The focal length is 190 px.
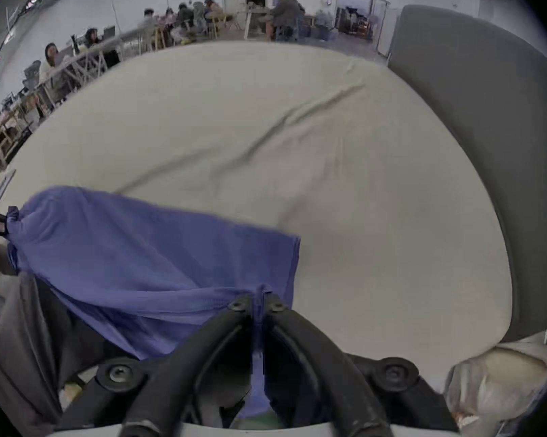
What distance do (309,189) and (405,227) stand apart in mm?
156

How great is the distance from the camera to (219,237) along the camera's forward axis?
0.691 feet

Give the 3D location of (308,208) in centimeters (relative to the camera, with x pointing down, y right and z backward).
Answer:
(-1.3, 4.6, -24.7)

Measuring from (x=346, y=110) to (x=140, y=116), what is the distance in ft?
1.648

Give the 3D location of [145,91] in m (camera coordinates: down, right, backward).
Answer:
(-0.410, -0.400, -0.430)

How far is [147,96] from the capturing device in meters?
0.407

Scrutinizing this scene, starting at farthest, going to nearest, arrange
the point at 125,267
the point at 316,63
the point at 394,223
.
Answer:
the point at 316,63 > the point at 394,223 > the point at 125,267

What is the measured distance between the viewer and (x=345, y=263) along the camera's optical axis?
21.4cm

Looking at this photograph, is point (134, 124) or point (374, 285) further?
point (134, 124)

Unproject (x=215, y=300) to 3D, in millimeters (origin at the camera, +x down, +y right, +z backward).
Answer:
(63, -43, -133)

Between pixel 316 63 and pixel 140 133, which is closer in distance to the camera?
pixel 140 133

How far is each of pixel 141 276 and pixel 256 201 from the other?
16.3 cm

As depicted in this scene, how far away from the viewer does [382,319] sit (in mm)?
183

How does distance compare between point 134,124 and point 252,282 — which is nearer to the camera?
point 252,282

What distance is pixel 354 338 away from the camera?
0.566 feet

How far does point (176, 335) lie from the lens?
0.123 m

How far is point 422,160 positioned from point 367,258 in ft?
0.989

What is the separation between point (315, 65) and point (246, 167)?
65.0 cm

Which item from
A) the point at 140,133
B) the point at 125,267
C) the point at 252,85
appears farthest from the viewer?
the point at 252,85

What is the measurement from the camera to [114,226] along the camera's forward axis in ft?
0.518

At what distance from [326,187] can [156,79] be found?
70.8 cm

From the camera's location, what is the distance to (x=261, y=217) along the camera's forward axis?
23.6cm

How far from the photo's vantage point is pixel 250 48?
2.379ft
